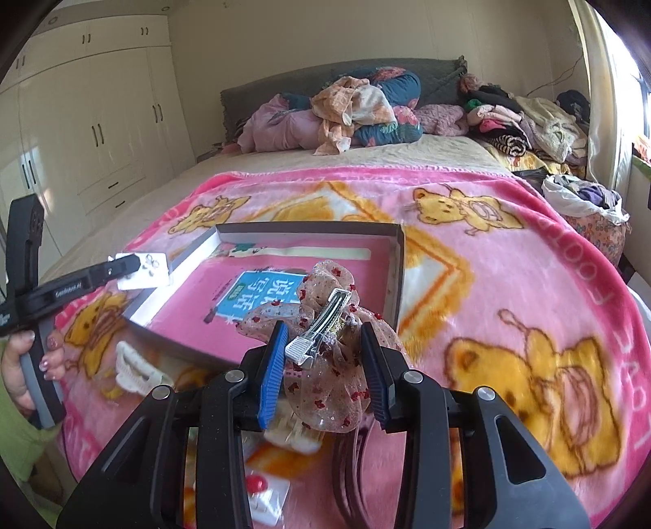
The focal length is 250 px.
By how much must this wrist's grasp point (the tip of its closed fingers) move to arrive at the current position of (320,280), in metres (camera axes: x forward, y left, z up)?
(0.016, 0.002, 0.029)

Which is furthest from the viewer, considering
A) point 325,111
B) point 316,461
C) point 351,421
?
point 325,111

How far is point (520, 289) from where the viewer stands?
0.22 metres

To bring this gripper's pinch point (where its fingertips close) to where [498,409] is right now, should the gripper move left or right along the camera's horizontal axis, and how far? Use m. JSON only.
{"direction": "right", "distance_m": 0.051}

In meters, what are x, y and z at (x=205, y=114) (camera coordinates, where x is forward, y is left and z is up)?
(2.183, 1.309, 1.698)

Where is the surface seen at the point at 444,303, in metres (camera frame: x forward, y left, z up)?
(0.234, -0.125, -0.038)

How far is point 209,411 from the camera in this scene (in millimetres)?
56

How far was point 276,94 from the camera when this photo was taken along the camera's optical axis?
172.8 centimetres

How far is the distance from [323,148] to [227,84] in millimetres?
1904

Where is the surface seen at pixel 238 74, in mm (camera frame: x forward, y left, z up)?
(1841, 849, 1927)

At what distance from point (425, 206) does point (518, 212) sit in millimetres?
189

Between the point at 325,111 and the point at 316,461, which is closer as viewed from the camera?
the point at 316,461

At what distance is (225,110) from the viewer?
1.92 meters

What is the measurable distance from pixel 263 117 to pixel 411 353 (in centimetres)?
173.1

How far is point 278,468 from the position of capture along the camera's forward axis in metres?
0.13

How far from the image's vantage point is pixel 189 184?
41.83 inches

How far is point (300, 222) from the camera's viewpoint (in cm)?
35.5

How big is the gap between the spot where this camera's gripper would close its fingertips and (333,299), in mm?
20

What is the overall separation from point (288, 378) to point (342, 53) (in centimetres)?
237.1

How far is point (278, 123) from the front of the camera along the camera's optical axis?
1232 mm

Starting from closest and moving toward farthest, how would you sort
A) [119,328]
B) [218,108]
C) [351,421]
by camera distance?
[351,421] → [119,328] → [218,108]

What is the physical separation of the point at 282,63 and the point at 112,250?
2155 millimetres

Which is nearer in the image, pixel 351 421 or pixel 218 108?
pixel 351 421

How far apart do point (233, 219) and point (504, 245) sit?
1.658ft

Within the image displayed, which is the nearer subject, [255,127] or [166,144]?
[255,127]

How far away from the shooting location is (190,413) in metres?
0.06

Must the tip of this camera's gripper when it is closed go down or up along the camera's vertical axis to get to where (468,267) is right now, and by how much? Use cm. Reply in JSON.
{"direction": "up", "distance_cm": 3.6}
